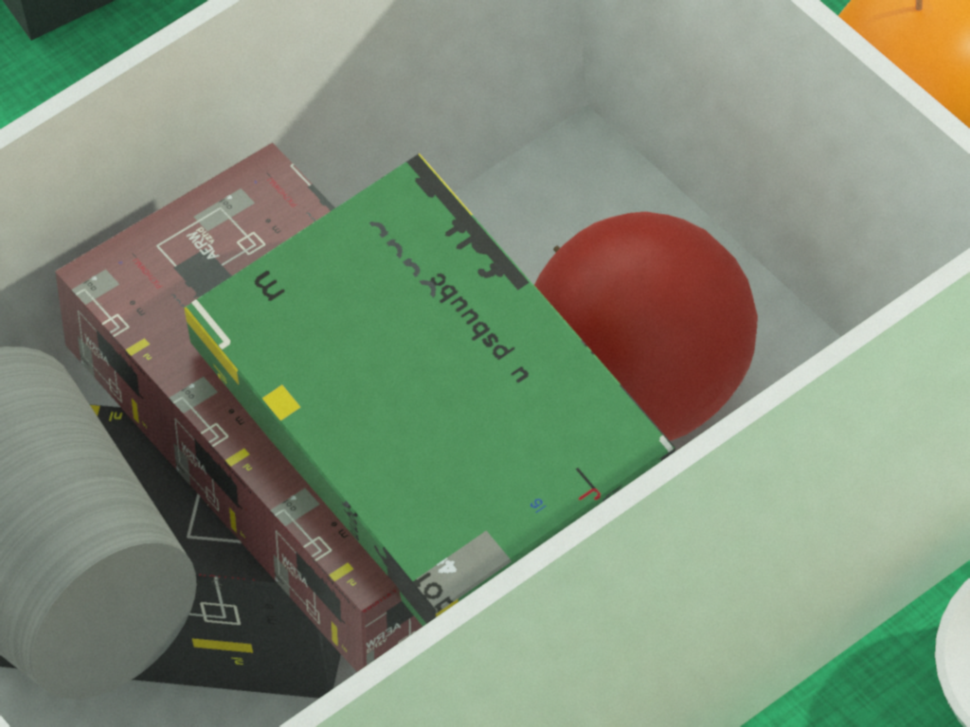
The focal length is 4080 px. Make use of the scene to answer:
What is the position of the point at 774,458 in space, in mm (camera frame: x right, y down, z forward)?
(93, 30, 1307)

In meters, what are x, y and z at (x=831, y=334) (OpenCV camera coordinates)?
(0.128, -0.011, 1.509)

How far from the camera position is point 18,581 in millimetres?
1292

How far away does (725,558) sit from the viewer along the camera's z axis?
1329 millimetres

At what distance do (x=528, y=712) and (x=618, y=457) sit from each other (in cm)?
8.7

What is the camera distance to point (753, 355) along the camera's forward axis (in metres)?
1.506

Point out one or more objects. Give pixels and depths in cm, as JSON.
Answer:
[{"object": "cup", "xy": [78, 541], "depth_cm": 129.0}]

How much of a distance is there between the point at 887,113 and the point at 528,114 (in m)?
0.223

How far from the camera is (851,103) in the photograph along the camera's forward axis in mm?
1393

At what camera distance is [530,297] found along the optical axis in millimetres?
1350

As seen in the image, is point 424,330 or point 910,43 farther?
point 910,43

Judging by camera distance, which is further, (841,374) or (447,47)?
(447,47)

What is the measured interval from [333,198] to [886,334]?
0.287 metres

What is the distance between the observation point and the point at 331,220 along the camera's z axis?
4.479 ft

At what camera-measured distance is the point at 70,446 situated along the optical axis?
1.317 meters

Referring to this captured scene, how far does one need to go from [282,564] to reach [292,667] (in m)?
0.070

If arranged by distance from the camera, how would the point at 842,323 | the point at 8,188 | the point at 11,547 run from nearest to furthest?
the point at 11,547 < the point at 8,188 < the point at 842,323

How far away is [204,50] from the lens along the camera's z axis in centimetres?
141.2
